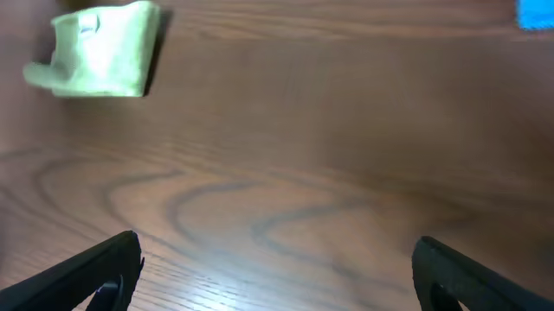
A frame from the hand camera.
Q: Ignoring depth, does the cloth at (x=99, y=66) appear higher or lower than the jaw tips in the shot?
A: higher
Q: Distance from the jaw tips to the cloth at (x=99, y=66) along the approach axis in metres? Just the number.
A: 0.283
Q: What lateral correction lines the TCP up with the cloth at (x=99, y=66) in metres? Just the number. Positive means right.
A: -0.217
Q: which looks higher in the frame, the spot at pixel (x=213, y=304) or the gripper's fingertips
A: the gripper's fingertips
